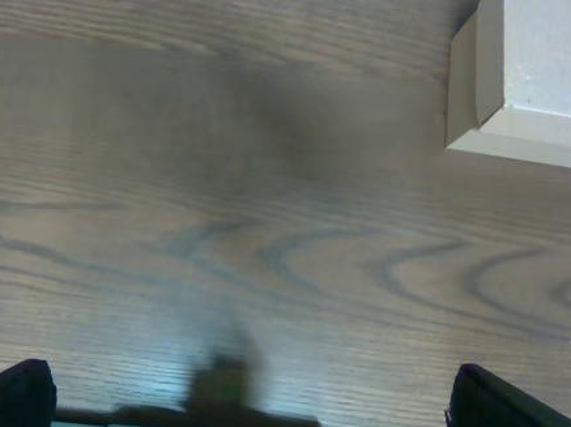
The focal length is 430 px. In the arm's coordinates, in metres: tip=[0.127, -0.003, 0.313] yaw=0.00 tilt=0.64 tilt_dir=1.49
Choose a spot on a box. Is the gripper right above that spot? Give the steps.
Box: pixel (555, 89)
Spot straight below the gripper: (227, 331)
Error right in the image: about 0.278 m
Error up in the image: about 0.208 m
Image right, in the arm's axes = (cos(yaw), sin(yaw)) = (cos(0.00), sin(0.00)) = (1.000, 0.000)
Image up, in the arm's axes = (-sin(yaw), cos(yaw)) = (0.000, 1.000)
Move = error right * image right + error up * image up = 0.278 * (1.000, 0.000) + 0.208 * (0.000, 1.000) = (0.278, 0.208) m
Target = tip + move = (0.127, -0.003) + (0.278, 0.208) = (0.405, 0.205) m
Distance to move = sqrt(0.278^2 + 0.208^2) = 0.347 m
Lined up (within 0.02 m)? 0.347 >= 0.02, so no
